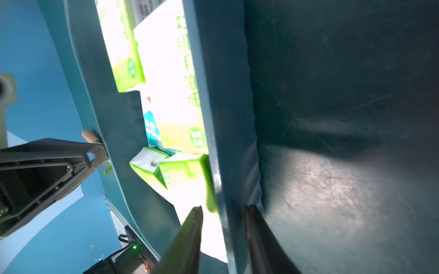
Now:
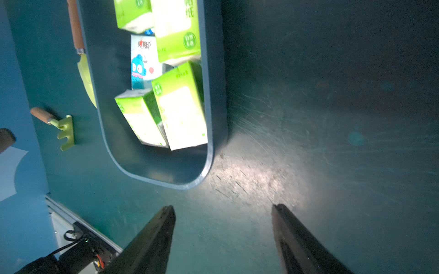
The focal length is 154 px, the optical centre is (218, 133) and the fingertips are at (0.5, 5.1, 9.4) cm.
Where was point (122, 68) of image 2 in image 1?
[138, 120]
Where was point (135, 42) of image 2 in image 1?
[144, 97]
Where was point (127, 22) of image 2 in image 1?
[126, 88]
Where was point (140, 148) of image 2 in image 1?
[166, 205]
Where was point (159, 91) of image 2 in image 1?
[168, 180]
